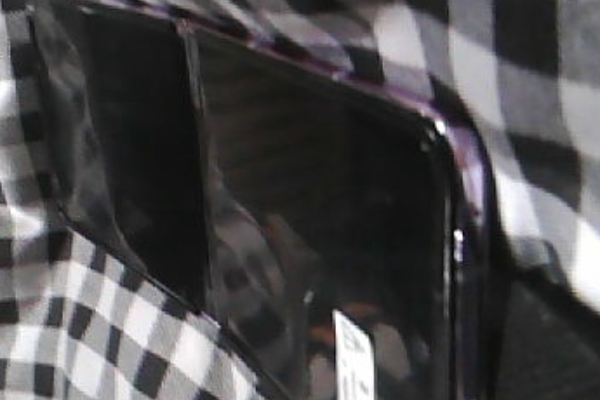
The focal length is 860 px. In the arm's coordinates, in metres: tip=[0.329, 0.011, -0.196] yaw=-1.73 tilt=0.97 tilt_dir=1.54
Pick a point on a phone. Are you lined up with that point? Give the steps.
Phone: pixel (303, 261)
Where the gripper would land if it went straight down: (380, 283)
Offset right in the image ≈ -0.022 m
Offset up in the image ≈ -0.011 m (measured parallel to the ground, though from here the point appears above the landing spot)
Image right, in the arm's axes = (cos(yaw), sin(yaw)) = (cos(-1.73), sin(-1.73)) = (-0.159, -0.987)
Image up, in the arm's axes = (-sin(yaw), cos(yaw)) = (0.987, -0.159)
Move = offset right * image right + offset up * image up = -0.022 * (-0.159, -0.987) + (-0.011) * (0.987, -0.159) = (-0.007, 0.023) m
Goal = tip + move = (0.329, 0.011) + (-0.007, 0.023) = (0.322, 0.034) m
Length of the move = sqrt((-0.007)^2 + 0.023^2) = 0.024 m
Lined up (within 0.02 m)? 0.024 >= 0.02, so no
